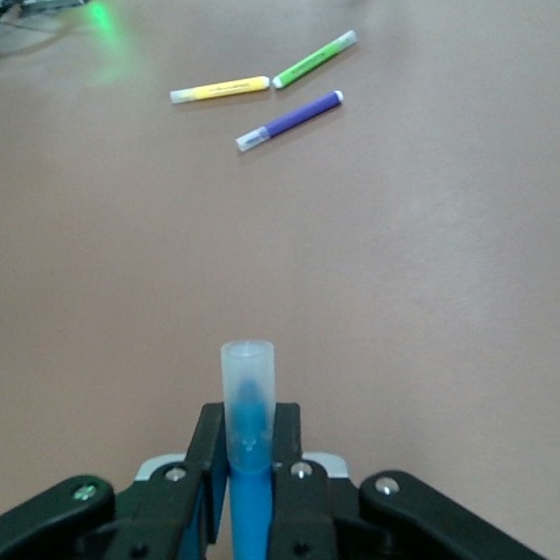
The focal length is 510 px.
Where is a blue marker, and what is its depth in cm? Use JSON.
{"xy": [326, 103], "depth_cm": 57.0}
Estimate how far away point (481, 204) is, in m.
0.439
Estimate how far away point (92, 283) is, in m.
0.484
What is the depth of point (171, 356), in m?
0.409
